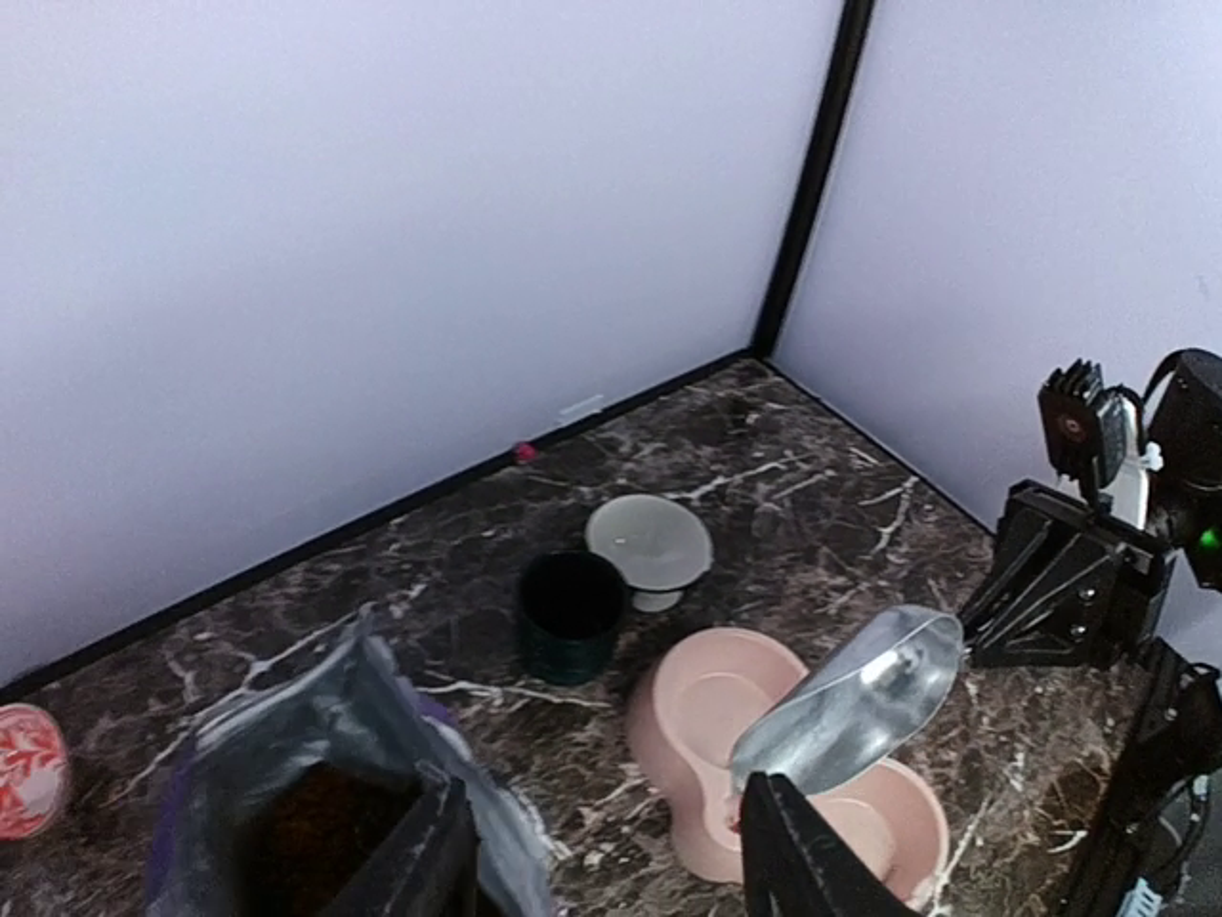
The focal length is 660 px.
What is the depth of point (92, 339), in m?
0.362
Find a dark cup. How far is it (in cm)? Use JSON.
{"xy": [569, 591], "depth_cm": 54.6}
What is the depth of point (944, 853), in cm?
38.9
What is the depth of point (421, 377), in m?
0.601
